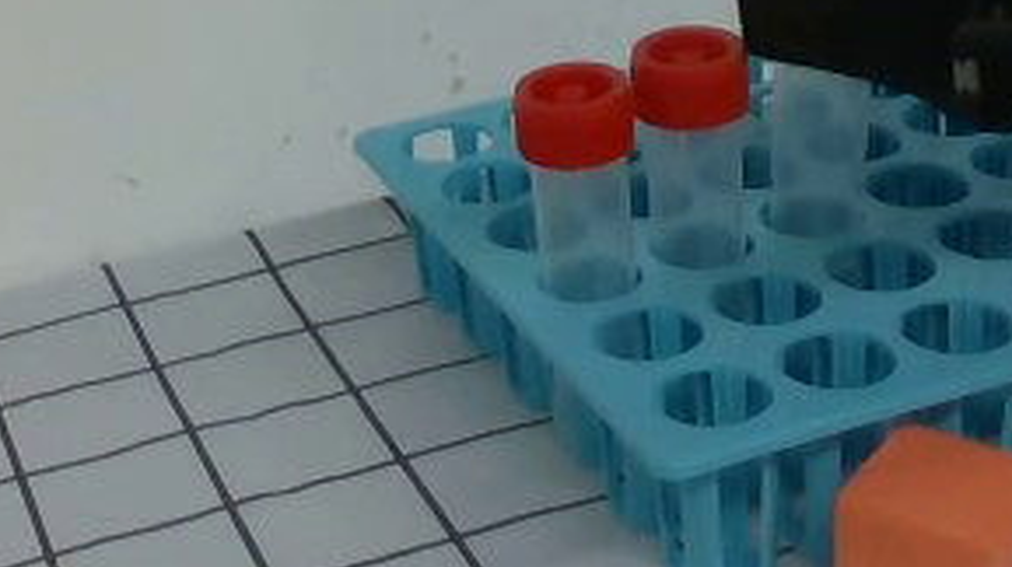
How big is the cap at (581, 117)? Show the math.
Real size ≈ 2.8 cm
Opposite edges: (516, 117), (632, 117)
Size in the image = 632 - 516 = 116 px
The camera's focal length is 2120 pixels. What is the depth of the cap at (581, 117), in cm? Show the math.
Distance from the camera = focal length × real size / size in the image = 2120 × 2.8 / 116 = 51.2 cm
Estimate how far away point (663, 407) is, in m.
0.49
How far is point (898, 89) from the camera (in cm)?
48.0
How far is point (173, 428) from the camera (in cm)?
59.4
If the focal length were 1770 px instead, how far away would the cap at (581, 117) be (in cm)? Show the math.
Distance from the camera = focal length × real size / size in the image = 1770 × 2.8 / 116 = 42.7 cm
